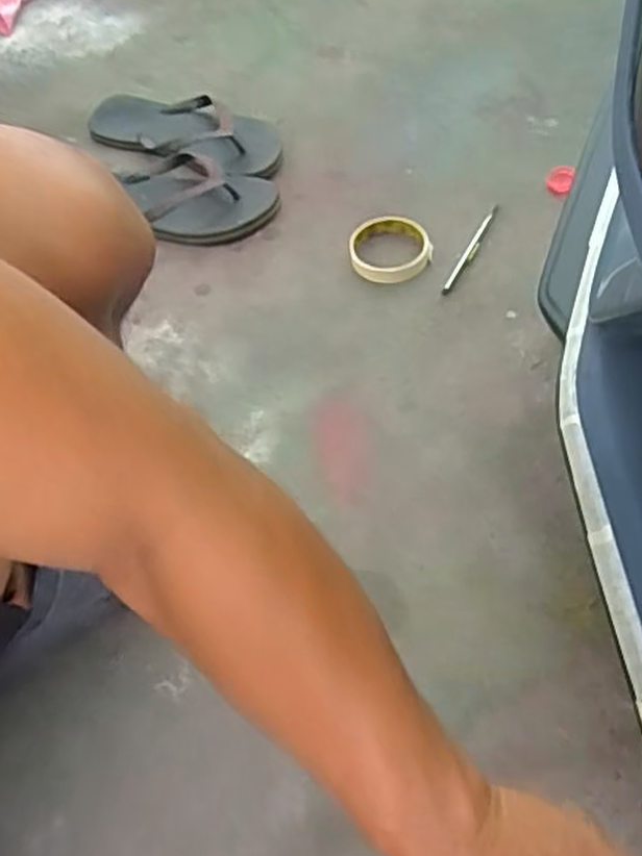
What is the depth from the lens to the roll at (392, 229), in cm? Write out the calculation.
Edge pixels: (348, 250), (433, 250)
True size across the view ≈ 9.2 cm
Size in pixels = 433 − 348 = 85 px
Focal length ≈ 810 px
Depth = focal length × true size / size in pixels = 810 × 9.2 / 85 = 87.7 cm
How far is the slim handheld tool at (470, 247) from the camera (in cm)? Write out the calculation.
Edge pixels: (498, 205), (444, 296)
True size across the view ≈ 11.5 cm
Size in pixels = √((498 − 444)² + (296 − 205)²) = 106 px
Depth = focal length × true size / size in pixels = 810 × 11.5 / 106 = 87.9 cm
